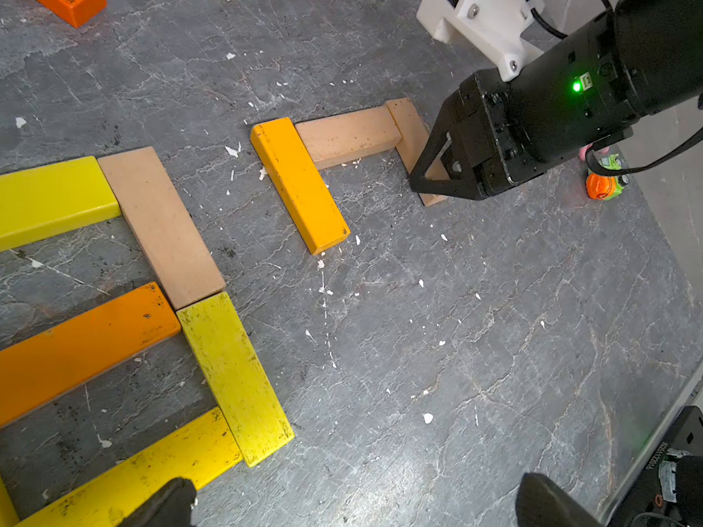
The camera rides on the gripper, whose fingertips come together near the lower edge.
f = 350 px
distance left right from fingers to the yellow wooden block at (x=195, y=454) (cm)? Left: 8.1 centimeters.
Does the TCP fall short of the yellow wooden block at (x=195, y=454) after 12 centimeters along its heading? Reply YES or NO. NO.
Along the gripper's axis, how far is the orange block at (x=5, y=386) ahead of the jaws (cm)? Approximately 6.1 centimeters.
Whether the orange block at (x=5, y=386) is to the gripper's right. Reply YES or NO. NO.
